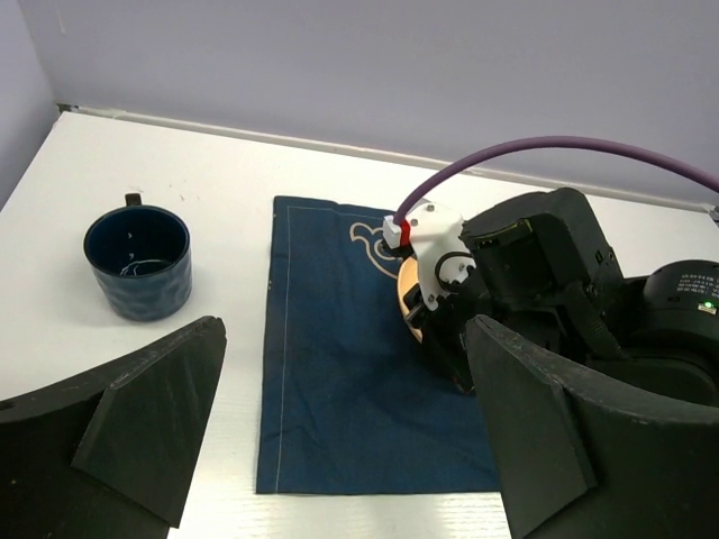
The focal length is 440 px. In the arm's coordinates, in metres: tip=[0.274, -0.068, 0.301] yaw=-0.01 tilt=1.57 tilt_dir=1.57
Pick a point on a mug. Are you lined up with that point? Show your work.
Mug: pixel (138, 241)
Going straight down, the gripper lands at: (282, 507)
Gap right in the image ≈ -0.175 m
Gap up in the image ≈ 0.225 m
Image right, in the arm's axes = (cos(yaw), sin(yaw)) = (cos(-0.01), sin(-0.01)) = (1.000, -0.010)
Image up, in the arm's axes = (-sin(yaw), cos(yaw)) = (0.010, 1.000)
Move = gap right × image right + gap up × image up = -0.175 × (1.000, -0.010) + 0.225 × (0.010, 1.000) = (-0.173, 0.227) m
Goal = tip + move = (0.274, -0.068) + (-0.173, 0.227) = (0.101, 0.159) m
Length of the move = √((-0.173)² + 0.227²) = 0.285 m
Lined up (within 0.02 m)? 0.285 ≥ 0.02, so no
